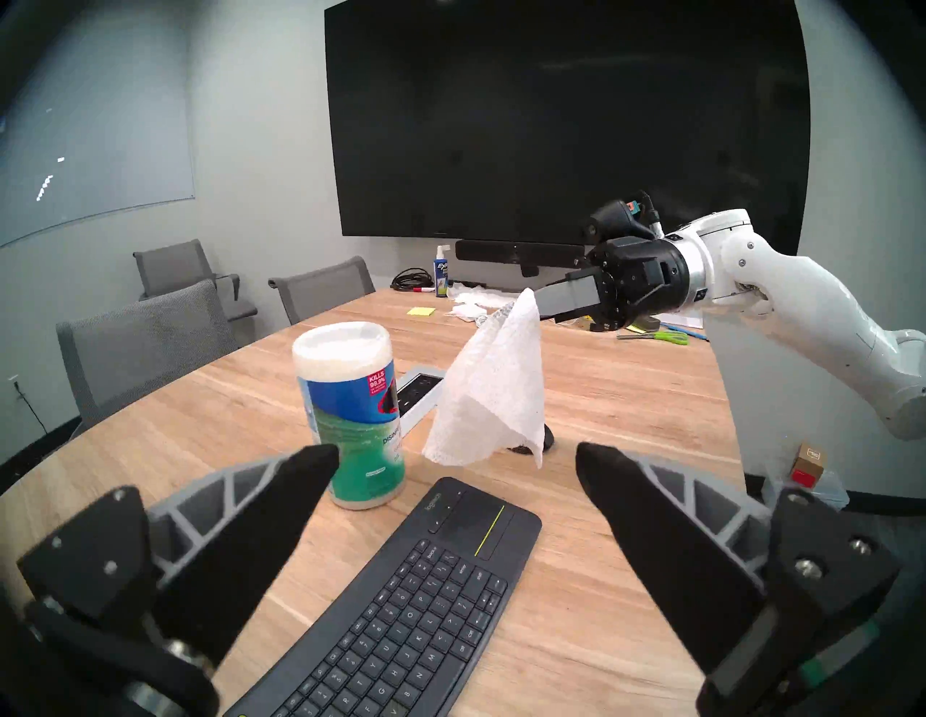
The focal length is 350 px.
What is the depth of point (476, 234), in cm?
127.1
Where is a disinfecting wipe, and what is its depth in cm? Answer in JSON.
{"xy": [345, 374], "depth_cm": 34.5}
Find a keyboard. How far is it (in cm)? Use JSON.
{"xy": [400, 640], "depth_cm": 26.9}
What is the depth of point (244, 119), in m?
1.693
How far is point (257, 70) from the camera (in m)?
1.534
